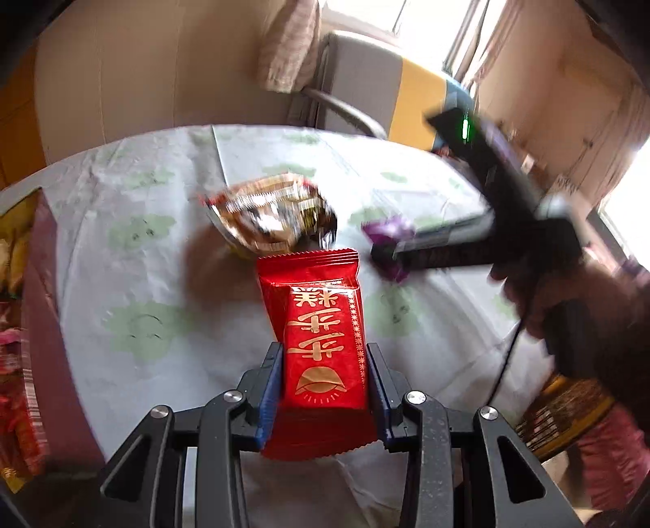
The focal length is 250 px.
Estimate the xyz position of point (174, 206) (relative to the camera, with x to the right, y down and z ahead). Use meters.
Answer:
(-0.152, -0.079, 0.214)

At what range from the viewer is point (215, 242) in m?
0.200

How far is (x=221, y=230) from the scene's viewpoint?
0.173m

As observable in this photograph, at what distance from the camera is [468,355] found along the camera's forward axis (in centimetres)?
19.4

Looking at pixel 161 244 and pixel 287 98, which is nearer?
pixel 161 244

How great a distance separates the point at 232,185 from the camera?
25.7cm

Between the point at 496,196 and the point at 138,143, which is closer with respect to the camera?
the point at 496,196

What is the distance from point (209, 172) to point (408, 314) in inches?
10.88

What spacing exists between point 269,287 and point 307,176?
230 mm

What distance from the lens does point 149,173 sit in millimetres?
239

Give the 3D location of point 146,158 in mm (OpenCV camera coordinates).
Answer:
(-253, -180, 259)

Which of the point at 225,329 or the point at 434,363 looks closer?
the point at 225,329

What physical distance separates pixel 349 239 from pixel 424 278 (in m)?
0.087

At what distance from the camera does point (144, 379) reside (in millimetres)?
118

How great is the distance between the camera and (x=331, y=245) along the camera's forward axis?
0.231 meters

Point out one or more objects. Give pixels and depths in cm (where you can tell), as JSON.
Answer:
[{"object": "purple packet", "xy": [388, 232]}, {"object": "wicker chair", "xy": [569, 406]}, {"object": "red snack packet", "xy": [321, 337], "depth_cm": 10.8}]

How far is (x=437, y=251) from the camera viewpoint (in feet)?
0.515

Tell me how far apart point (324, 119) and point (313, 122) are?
0.102 meters
